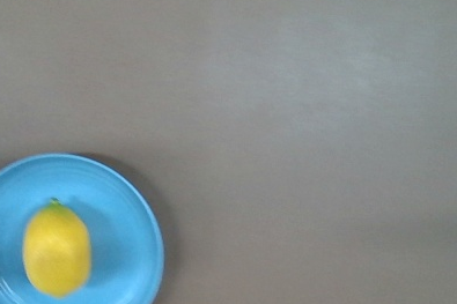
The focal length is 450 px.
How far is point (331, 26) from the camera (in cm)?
40.5
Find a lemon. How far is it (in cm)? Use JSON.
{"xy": [57, 251], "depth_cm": 39.3}
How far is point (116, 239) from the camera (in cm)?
44.4
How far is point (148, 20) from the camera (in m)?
0.413
